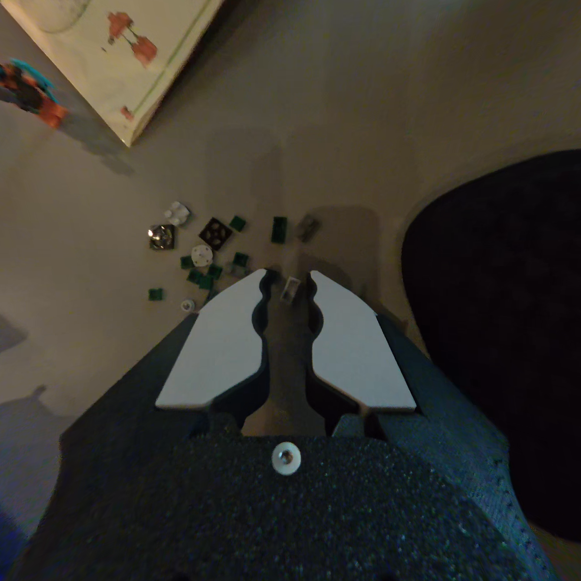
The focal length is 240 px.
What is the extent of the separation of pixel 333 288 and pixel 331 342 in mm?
36

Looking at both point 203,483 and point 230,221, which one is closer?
point 203,483

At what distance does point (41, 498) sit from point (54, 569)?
208mm

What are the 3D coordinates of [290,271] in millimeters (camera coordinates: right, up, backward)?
(0, 12, -154)

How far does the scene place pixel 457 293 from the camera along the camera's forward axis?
125mm

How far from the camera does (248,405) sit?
6.9 cm

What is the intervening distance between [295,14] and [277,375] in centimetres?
23.7

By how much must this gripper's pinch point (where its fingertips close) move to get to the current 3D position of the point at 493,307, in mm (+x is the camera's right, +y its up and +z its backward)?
(102, -17, 23)

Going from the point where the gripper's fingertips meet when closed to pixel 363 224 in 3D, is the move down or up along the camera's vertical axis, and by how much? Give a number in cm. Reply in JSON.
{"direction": "up", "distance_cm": 3.1}

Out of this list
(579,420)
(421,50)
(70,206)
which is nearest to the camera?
(579,420)

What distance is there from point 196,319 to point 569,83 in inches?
9.35

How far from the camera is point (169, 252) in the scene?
16.4 centimetres

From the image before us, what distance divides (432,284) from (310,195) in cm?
8.8

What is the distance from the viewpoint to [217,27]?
0.169 m

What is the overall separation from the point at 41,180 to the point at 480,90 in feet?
0.988

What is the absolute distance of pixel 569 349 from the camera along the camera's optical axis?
11.5cm

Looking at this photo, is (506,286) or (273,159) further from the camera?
(273,159)

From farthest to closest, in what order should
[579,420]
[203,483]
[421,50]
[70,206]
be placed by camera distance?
1. [70,206]
2. [421,50]
3. [579,420]
4. [203,483]

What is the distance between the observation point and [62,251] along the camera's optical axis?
17.4 centimetres

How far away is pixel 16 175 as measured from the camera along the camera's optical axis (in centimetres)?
18.3

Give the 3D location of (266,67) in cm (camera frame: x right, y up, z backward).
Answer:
(-1.6, 14.9, -16.3)

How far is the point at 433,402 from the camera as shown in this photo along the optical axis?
0.210 ft

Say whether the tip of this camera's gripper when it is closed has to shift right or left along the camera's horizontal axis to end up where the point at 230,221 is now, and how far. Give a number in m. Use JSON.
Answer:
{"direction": "left", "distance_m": 0.038}

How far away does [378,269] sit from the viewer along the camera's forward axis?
14.7cm

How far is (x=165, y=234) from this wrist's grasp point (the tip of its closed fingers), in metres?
0.089

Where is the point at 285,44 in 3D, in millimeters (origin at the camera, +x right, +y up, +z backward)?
(-4, 164, -162)

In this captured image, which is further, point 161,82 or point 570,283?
point 161,82
